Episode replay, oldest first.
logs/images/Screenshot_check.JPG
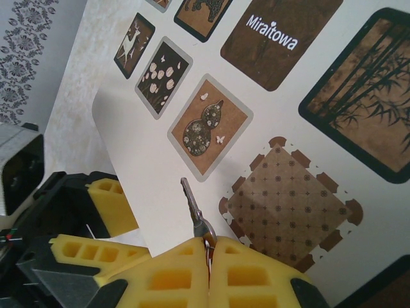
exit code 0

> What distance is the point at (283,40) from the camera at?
4 inches
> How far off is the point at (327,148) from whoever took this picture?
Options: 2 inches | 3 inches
3 inches
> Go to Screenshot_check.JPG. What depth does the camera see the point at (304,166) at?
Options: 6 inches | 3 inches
3 inches
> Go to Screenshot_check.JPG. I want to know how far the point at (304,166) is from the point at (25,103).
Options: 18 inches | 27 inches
27 inches
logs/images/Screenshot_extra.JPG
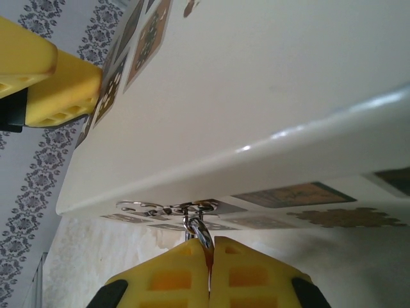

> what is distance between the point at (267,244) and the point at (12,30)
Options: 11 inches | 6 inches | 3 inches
6 inches
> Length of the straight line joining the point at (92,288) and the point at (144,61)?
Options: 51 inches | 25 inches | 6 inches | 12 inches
12 inches
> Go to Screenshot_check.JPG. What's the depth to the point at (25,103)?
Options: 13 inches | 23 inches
23 inches
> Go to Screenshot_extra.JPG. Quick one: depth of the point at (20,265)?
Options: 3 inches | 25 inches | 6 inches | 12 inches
25 inches
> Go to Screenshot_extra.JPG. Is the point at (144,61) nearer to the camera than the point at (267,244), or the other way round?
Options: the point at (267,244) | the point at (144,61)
the point at (144,61)
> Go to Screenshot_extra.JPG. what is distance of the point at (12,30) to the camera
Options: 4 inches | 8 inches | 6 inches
4 inches
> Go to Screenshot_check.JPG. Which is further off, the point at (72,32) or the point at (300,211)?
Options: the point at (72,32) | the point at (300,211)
the point at (72,32)
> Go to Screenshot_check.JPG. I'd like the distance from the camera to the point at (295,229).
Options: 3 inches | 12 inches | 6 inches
3 inches
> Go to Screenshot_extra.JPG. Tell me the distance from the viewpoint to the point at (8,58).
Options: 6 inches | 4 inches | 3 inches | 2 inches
4 inches
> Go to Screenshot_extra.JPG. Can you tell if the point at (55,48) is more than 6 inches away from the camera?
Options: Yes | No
No
